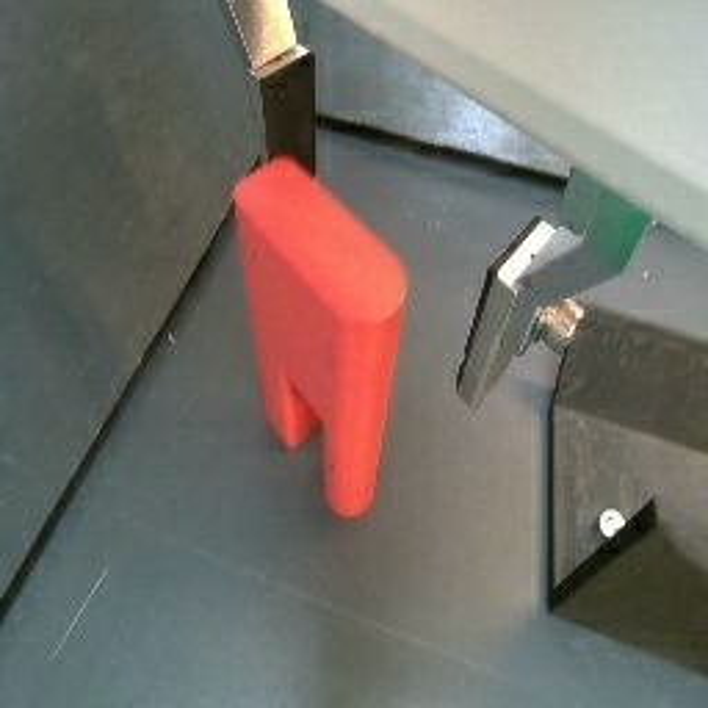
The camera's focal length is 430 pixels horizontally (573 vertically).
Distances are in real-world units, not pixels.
point 659,488 / point 430,181 distance ... 20.0 cm
camera-to-point 659,488 distance ... 20.0 cm
spatial distance point 385,112 to point 250,189 ... 22.1 cm
point 377,446 camera depth ... 16.9 cm
farther item, point 430,181 vs point 562,631 ... point 430,181
closer to camera (point 385,112 vs point 521,53) ... point 521,53
point 250,189 depth (from camera) ... 13.9 cm
Distance (point 562,631, point 521,53) ... 17.6 cm
